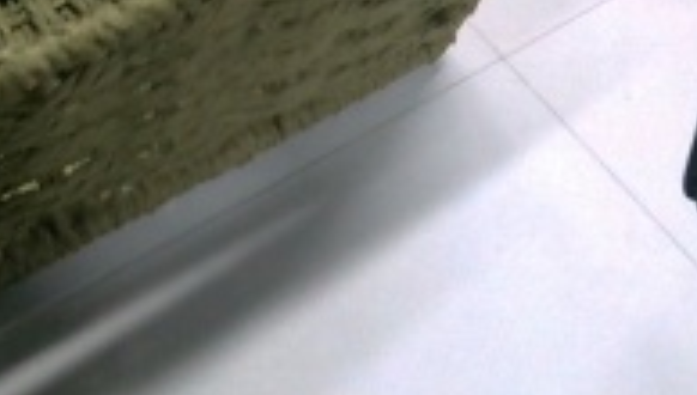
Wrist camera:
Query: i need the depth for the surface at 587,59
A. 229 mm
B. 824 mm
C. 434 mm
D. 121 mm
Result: A
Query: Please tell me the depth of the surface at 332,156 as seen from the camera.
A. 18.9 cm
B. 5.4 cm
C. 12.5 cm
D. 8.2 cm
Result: A
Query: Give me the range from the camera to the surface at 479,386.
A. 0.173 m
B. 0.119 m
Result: A
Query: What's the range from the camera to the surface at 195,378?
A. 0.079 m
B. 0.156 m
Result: B
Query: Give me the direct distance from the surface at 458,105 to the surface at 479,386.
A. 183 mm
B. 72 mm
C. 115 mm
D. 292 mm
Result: B
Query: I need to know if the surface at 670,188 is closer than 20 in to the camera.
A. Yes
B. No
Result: A
